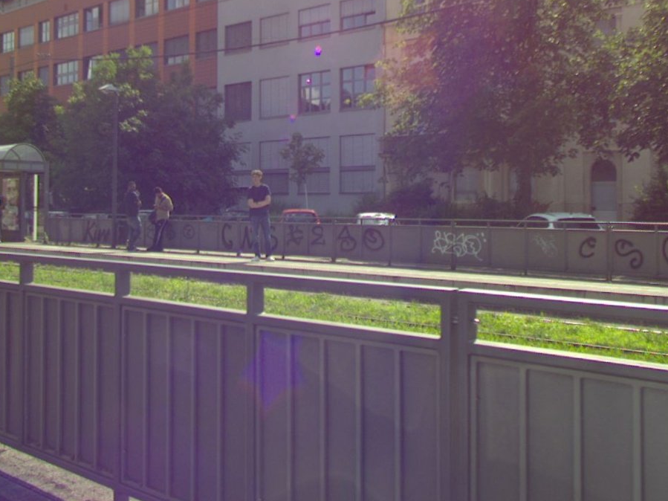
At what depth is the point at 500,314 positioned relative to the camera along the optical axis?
11.3m

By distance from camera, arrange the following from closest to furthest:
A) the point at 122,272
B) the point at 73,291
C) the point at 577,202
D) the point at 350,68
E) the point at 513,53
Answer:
1. the point at 73,291
2. the point at 122,272
3. the point at 513,53
4. the point at 577,202
5. the point at 350,68

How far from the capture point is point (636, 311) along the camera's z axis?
10498 mm

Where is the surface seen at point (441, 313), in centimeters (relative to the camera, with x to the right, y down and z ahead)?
(150, 85, 1089)

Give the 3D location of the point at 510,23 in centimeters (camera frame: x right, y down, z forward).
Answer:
(615, -780, 2634)

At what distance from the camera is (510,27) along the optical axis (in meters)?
23.5

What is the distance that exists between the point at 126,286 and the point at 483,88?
1487 centimetres

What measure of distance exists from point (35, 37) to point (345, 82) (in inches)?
1410

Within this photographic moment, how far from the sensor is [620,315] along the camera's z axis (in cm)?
1060

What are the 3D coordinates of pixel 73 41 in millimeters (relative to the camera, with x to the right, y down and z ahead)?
(-23299, -18112, 63049)

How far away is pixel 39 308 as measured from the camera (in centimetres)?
1079

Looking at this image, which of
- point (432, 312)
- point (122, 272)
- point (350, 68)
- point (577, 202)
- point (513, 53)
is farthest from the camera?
point (350, 68)

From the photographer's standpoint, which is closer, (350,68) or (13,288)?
(13,288)

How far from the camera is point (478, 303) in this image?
11.8 metres

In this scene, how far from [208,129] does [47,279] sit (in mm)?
27481

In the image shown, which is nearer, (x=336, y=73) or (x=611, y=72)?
(x=611, y=72)

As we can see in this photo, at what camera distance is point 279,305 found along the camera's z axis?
37.7ft

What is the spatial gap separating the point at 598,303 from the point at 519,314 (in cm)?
106

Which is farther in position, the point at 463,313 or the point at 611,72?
the point at 611,72

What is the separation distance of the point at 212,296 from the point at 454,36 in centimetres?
1688

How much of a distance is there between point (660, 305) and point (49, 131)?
40661 millimetres

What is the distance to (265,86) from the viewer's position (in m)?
50.3

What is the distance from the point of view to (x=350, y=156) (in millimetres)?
46534
